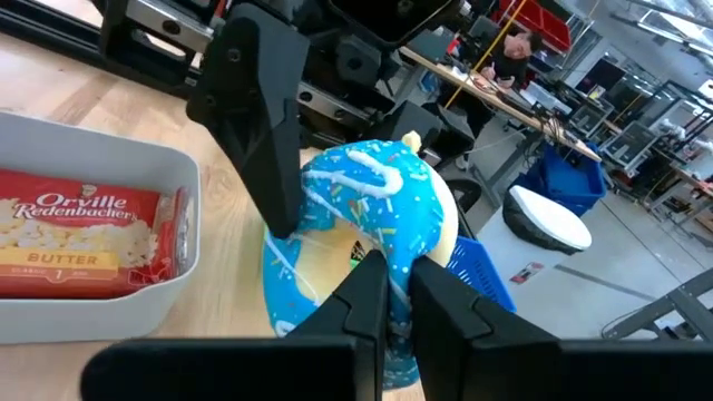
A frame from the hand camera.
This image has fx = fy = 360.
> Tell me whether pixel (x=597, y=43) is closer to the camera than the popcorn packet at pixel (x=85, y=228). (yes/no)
No
